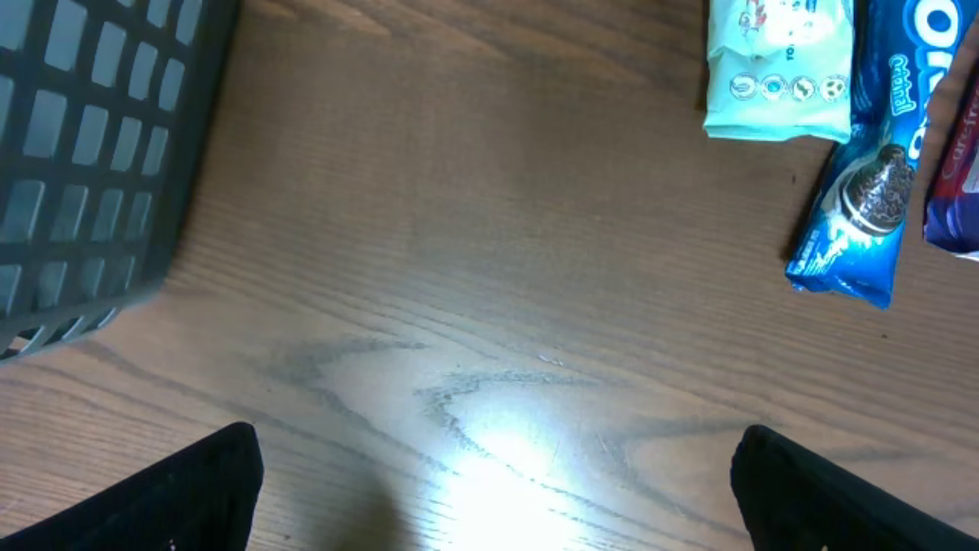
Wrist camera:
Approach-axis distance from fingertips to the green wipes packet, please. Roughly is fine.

8 in

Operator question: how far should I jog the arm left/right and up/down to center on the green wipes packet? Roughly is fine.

right: 6 in, then up: 3 in

